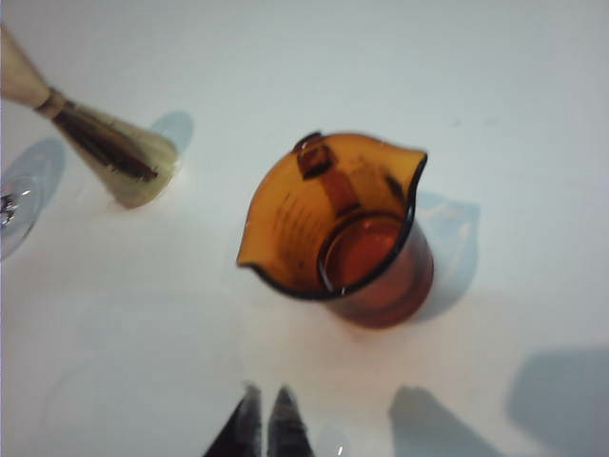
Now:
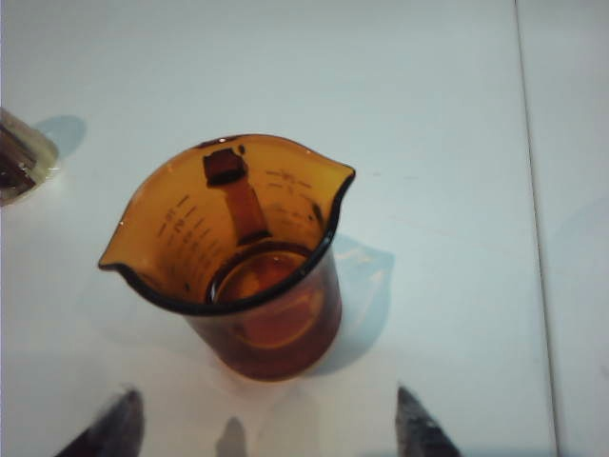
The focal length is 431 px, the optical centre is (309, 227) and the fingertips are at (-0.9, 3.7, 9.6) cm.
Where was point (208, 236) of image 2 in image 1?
[311, 218]
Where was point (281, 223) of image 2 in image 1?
[369, 196]
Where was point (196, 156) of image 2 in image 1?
[291, 160]
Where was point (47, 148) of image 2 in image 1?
[167, 147]
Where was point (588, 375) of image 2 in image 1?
out of view
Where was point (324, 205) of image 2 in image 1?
[403, 184]
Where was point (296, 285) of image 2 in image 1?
[390, 264]
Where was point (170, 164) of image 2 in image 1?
[272, 172]
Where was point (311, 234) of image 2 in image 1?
[395, 203]
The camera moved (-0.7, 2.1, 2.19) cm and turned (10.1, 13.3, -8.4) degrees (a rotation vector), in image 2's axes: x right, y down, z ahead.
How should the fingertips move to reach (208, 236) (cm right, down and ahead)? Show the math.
Same point in image 1: (311, 218)
Lens distortion: small
Corrected for the turn = (311, 218) rotated by (-10.1, -13.3, 8.4) degrees = (204, 288)
Shift in y = 288 - 236 = 52 px
Pixels from centre = 288 - 227 = 61 px
Depth = (focal length * move down - pixels from centre * move ahead) / shift = (431 * 2.1 - 61 * 2.19) / 52 = (905.1 - 133.59) / 52 = 771.51 / 52 = 14.8 cm
Right of the camera = (x - centre x) * depth / focal length = (208 - 309) * 14.8 / 431 = -3.5 cm
Down from the camera = (y - centre y) * depth / focal length = (236 - 227) * 14.8 / 431 = 0.3 cm
From the fingertips = (right, down, depth) - fingertips = (-3.5, 0.3, 14.8) - (-0.9, 3.7, 9.6) = (-2.6, -3.4, 5.2) cm
If I closed now, would that point be between the fingertips? no
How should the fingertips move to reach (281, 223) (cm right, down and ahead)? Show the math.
Same point in image 1: (369, 196)
Lens distortion: small
Corrected for the turn = (369, 196) rotated by (-10.1, -13.3, 8.4) degrees = (267, 274)
Shift in y = 274 - 223 = 51 px
Pixels from centre = 274 - 227 = 47 px
Depth = (focal length * move down - pixels from centre * move ahead) / shift = (431 * 2.1 - 47 * 2.19) / 51 = (905.1 - 102.93) / 51 = 802.17 / 51 = 15.7 cm
Right of the camera = (x - centre x) * depth / focal length = (281 - 309) * 15.7 / 431 = -1.0 cm
Down from the camera = (y - centre y) * depth / focal length = (223 - 227) * 15.7 / 431 = -0.1 cm
From the fingertips = (right, down, depth) - fingertips = (-1.0, -0.1, 15.7) - (-0.9, 3.7, 9.6) = (-0.1, -3.8, 6.1) cm
If I closed now, would that point be between the fingertips? no
